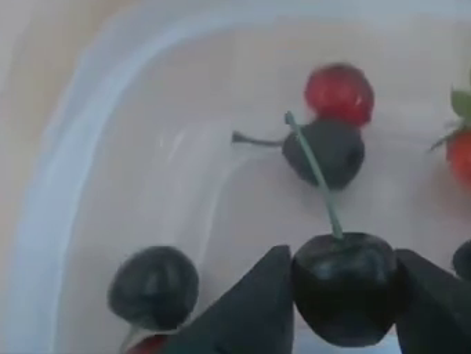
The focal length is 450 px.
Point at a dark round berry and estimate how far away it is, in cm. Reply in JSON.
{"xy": [155, 285], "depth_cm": 12.3}
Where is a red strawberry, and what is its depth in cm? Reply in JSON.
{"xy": [340, 96], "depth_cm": 16.7}
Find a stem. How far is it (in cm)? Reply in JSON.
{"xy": [305, 144], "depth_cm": 16.3}
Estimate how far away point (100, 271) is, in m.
0.15
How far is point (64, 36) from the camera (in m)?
0.19
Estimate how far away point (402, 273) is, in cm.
9.5
